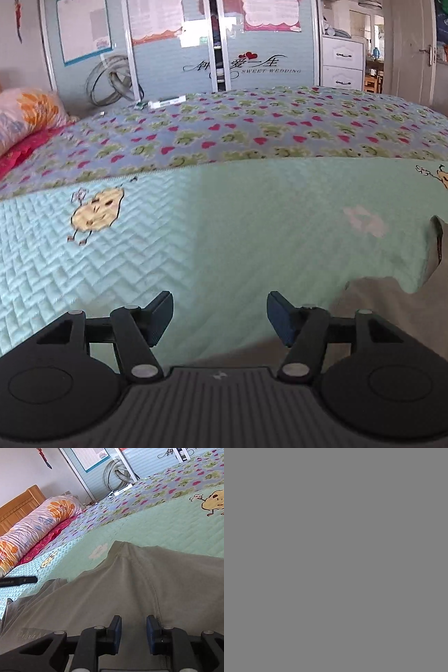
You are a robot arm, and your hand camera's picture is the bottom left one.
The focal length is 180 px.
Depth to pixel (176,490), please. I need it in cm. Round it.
Depth: 47 centimetres.
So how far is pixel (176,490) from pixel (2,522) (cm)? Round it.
That's roughly 145 centimetres.
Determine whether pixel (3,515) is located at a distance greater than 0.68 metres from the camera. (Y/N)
Y
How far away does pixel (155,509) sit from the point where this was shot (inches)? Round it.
That's 16 inches.
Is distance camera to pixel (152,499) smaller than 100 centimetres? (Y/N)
Y
